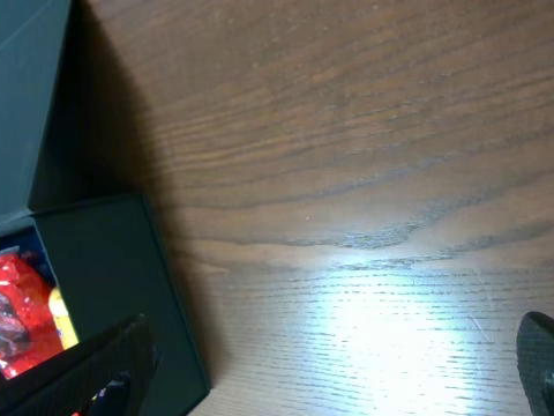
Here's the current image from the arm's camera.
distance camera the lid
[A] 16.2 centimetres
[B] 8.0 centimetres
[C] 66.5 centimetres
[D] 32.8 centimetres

D

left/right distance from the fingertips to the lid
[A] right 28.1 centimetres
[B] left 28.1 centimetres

B

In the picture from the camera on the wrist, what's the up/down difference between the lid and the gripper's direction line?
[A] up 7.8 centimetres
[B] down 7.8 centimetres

A

